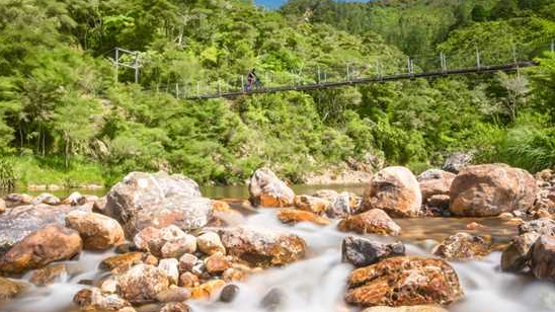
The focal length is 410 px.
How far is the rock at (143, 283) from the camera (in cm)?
309.6
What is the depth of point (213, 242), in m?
3.881
